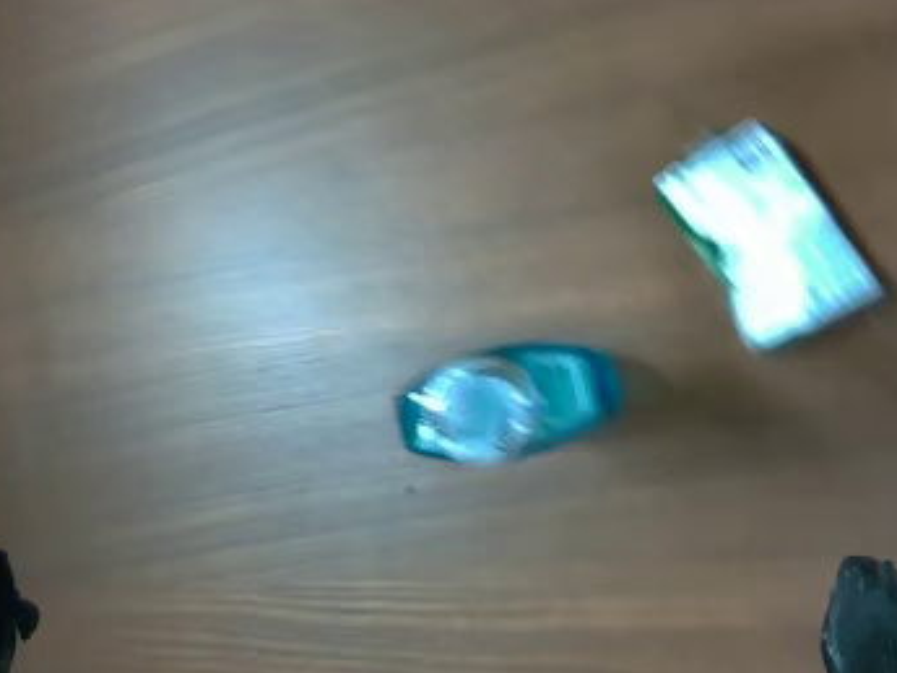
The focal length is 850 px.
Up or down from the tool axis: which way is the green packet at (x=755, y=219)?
down

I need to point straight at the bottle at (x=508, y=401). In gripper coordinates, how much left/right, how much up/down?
right 2.5 centimetres, down 6.4 centimetres

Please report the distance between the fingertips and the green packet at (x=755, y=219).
roughly 31.4 centimetres

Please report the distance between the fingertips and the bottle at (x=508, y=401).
roughly 15.4 centimetres

